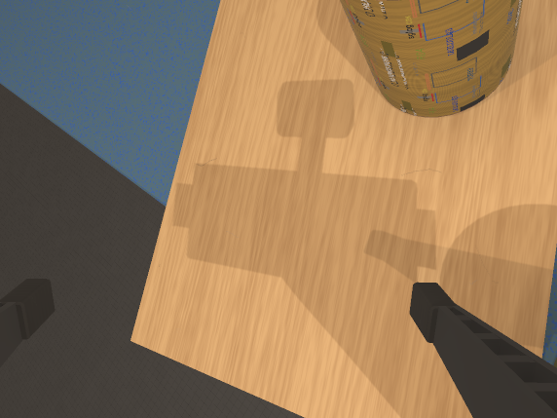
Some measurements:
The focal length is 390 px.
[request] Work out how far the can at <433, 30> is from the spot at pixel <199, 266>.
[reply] 8.0 inches
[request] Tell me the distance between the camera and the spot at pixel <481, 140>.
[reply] 8.4 inches
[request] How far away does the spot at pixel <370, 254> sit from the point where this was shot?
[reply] 8.9 inches
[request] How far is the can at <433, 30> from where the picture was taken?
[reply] 5.9 inches
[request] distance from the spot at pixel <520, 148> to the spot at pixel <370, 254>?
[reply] 3.7 inches
